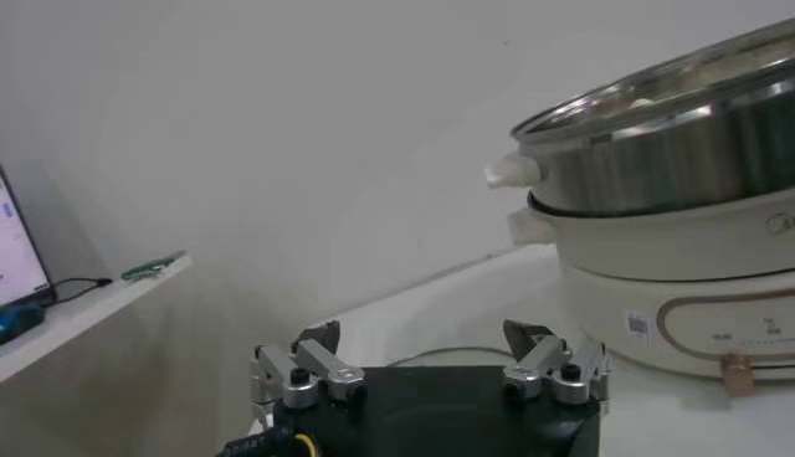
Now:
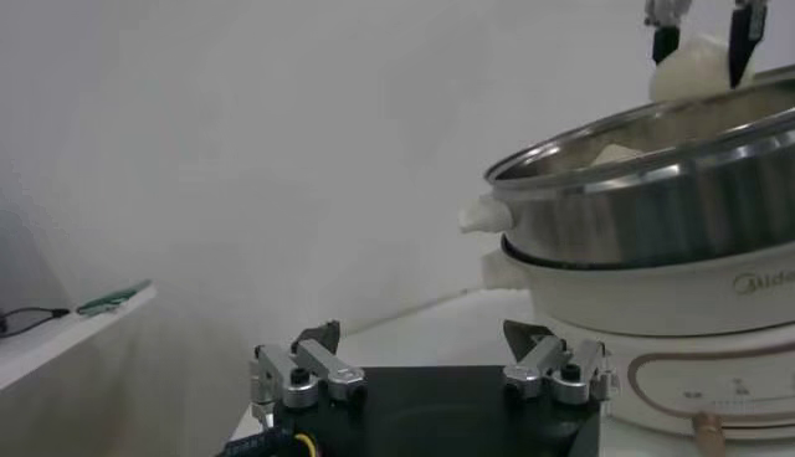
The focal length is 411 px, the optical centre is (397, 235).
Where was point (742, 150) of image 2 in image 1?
[777, 87]
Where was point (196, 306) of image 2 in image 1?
[229, 275]
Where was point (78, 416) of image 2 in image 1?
[125, 380]
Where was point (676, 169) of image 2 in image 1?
[707, 110]
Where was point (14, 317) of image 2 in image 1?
[62, 286]
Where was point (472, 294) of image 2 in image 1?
[496, 260]
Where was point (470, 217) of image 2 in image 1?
[497, 173]
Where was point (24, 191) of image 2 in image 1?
[65, 168]
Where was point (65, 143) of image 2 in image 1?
[99, 120]
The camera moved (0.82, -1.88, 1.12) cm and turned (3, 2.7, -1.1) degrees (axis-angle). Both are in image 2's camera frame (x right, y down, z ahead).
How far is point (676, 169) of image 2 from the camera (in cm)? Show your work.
Match in image 1: (707, 110)
Lens distortion: small
With the camera's turn undone = (707, 110) rotated by (-3, -2.7, 1.1) degrees = (676, 142)
Disparity in y = 142 - 169 = -27 px
Pixels from centre = 142 - 235 = -93 px
Depth = (focal length · move down - pixels from centre · move ahead) / disparity = (411 · (-1.88) - (-93) · 1.12) / (-27) = (-772.68 - (-104.16)) / (-27) = -668.52 / (-27) = 24.8 cm
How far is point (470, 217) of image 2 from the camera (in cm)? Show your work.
Match in image 1: (497, 173)
Lens distortion: small
With the camera's turn undone = (497, 173) rotated by (-3, -2.7, 1.1) degrees = (477, 197)
Disparity in y = 197 - 217 = -20 px
Pixels from centre = 197 - 235 = -38 px
Depth = (focal length · move down - pixels from centre · move ahead) / disparity = (411 · (-1.88) - (-38) · 1.12) / (-20) = (-772.68 - (-42.56)) / (-20) = -730.12 / (-20) = 36.5 cm
